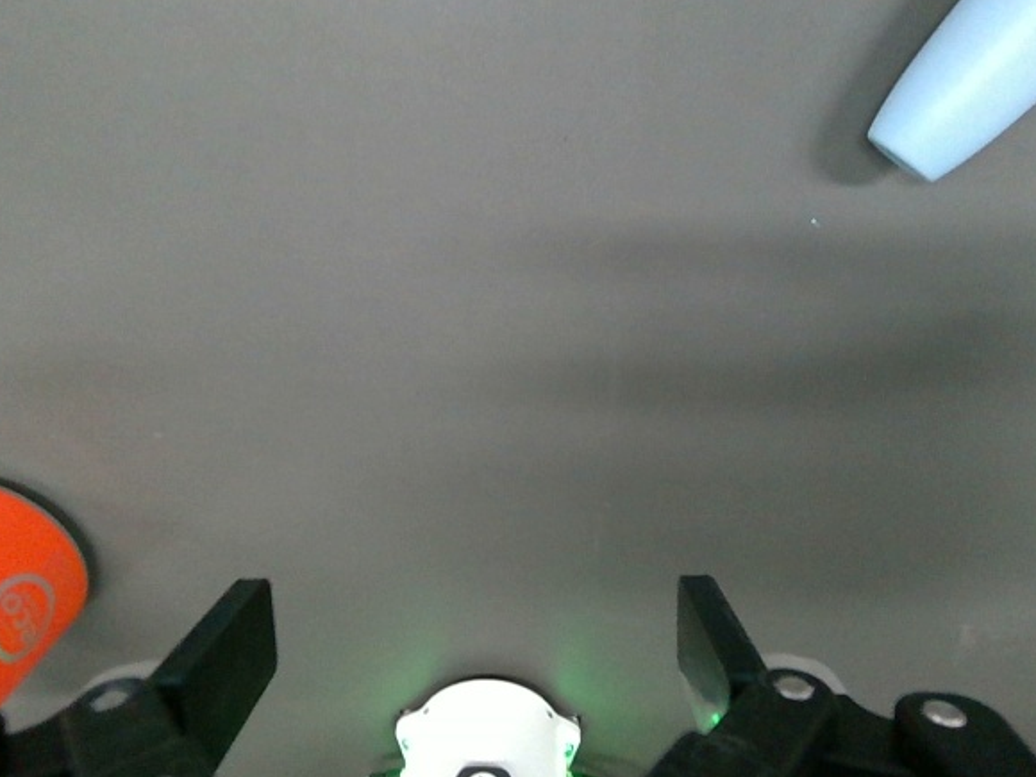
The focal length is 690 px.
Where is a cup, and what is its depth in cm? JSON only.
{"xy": [1010, 40], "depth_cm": 39.6}
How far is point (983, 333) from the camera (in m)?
0.536
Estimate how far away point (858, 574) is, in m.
0.632
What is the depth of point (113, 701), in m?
0.103
